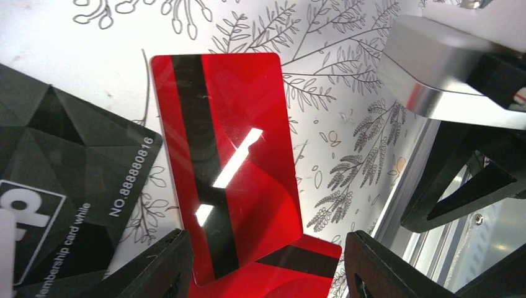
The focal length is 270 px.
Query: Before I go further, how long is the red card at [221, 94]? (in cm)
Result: About 8.5 cm
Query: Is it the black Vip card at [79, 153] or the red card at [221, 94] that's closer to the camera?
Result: The black Vip card
